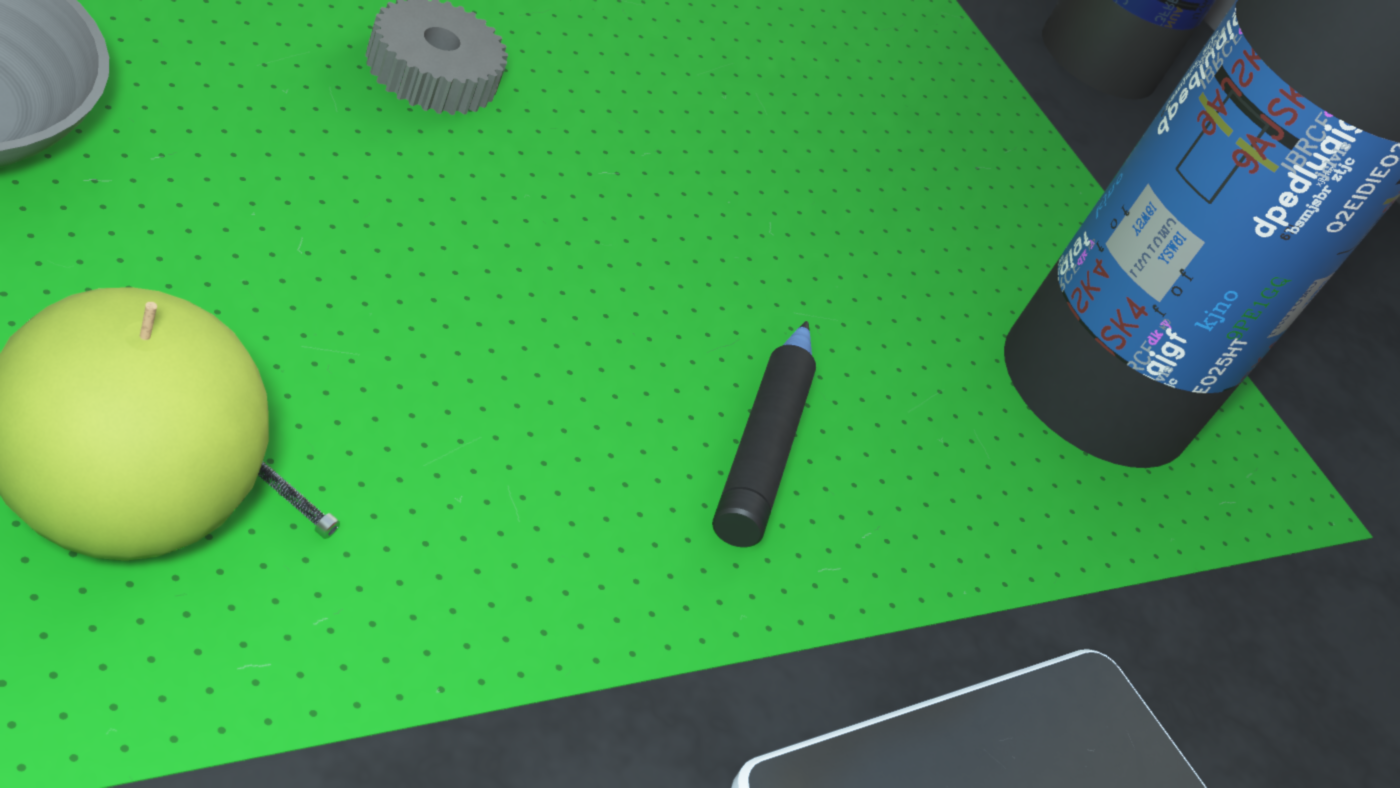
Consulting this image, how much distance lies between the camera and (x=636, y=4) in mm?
689

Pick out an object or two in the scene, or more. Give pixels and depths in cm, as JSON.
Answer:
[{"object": "bolt", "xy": [300, 502], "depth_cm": 45.4}, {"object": "gear", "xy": [436, 55], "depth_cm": 59.3}]

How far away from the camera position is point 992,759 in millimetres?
476

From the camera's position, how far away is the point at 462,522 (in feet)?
1.56

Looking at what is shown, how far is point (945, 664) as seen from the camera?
50.6 cm

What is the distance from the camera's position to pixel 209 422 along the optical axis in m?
0.40

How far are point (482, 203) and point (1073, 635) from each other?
23.7cm

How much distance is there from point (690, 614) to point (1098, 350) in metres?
0.18

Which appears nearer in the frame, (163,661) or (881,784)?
(163,661)

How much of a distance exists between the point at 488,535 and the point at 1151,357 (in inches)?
9.14

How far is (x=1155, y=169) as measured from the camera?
54.6 cm

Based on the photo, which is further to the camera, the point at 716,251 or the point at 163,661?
the point at 716,251

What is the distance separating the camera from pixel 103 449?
386 millimetres

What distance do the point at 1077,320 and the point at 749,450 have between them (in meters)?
0.14

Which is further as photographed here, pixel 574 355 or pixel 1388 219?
pixel 1388 219

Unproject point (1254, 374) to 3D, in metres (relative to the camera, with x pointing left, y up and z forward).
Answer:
(-0.217, 0.008, 0.670)

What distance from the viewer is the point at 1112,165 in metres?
0.74

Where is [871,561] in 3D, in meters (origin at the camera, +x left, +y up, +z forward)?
(-0.052, -0.051, 0.523)
